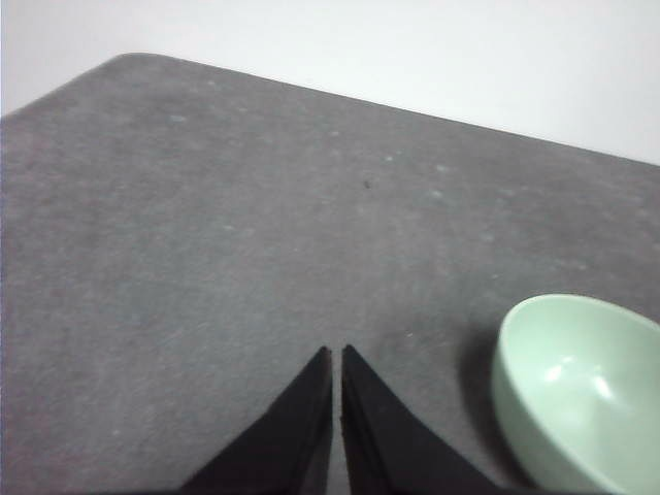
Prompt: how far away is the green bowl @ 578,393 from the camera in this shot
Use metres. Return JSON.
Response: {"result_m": 0.291}

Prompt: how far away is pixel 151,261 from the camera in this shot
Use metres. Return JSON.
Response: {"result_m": 0.316}

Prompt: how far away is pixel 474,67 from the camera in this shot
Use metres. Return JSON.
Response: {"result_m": 0.677}

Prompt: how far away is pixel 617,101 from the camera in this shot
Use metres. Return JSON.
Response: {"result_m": 0.701}

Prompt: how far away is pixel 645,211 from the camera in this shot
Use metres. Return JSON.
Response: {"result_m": 0.583}

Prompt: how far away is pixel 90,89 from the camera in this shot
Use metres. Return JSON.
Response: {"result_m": 0.526}

